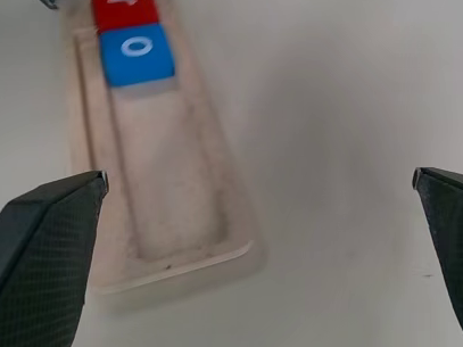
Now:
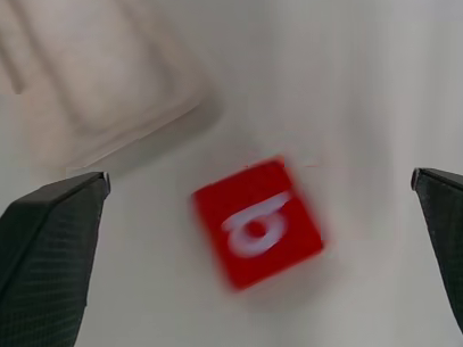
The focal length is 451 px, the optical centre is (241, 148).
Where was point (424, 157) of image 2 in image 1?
hidden
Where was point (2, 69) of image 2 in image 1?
hidden
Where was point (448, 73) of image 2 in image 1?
out of view
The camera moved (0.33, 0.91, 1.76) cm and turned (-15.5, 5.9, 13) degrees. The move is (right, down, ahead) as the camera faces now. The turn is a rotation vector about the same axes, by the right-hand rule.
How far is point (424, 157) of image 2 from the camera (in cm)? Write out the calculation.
Same point in image 1: hidden, so can't triangulate
Estimated depth ≈ 15.8 cm
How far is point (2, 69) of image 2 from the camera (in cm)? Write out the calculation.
Same point in image 1: hidden, so can't triangulate
Estimated depth ≈ 16.3 cm
